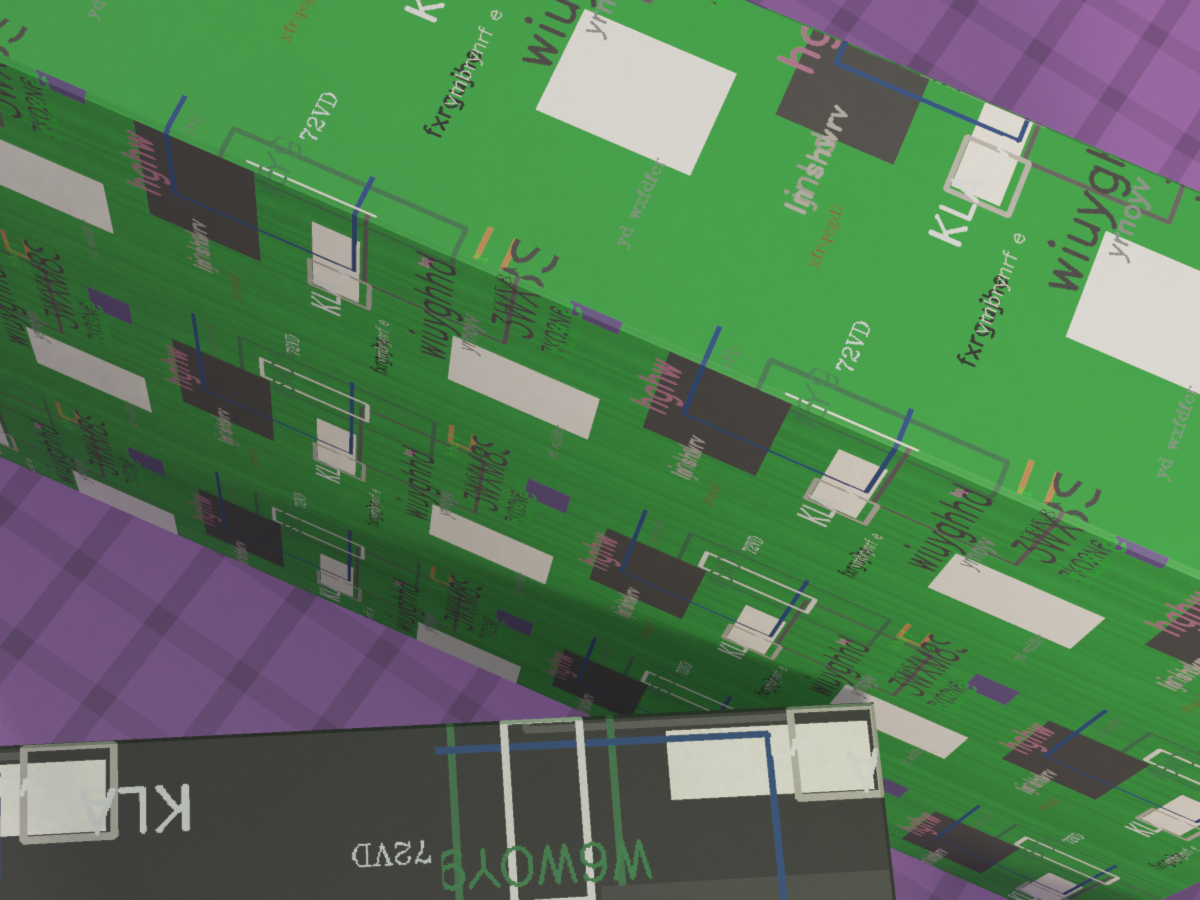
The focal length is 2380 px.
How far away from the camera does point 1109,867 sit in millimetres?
440

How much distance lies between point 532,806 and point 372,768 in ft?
0.089

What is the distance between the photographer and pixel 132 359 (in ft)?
1.327

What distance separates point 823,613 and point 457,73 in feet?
0.363

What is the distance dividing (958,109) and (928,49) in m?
0.235

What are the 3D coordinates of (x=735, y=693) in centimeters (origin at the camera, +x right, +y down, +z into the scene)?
(2.5, 4.5, 43.7)

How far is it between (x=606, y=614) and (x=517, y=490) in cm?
4.9

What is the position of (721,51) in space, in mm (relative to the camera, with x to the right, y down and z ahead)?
(17, -55, 326)

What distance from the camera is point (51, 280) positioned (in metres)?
0.385

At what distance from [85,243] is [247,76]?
0.193 ft

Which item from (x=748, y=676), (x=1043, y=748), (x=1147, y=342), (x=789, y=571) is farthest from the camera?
(x=748, y=676)

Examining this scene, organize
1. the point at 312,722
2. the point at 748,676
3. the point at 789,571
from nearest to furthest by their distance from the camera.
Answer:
1. the point at 789,571
2. the point at 748,676
3. the point at 312,722

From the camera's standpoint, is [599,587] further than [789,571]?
Yes

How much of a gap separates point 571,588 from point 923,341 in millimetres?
122

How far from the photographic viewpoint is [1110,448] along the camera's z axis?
31.2 cm

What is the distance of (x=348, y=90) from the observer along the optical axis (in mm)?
318

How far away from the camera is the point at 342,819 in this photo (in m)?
0.387

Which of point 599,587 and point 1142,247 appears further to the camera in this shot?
point 599,587

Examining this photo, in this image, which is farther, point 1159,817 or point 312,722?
point 312,722

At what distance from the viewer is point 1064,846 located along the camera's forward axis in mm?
439

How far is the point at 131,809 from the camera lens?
0.384 m

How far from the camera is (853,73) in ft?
1.072

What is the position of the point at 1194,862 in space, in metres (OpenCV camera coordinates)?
(0.104, 0.072, 0.416)
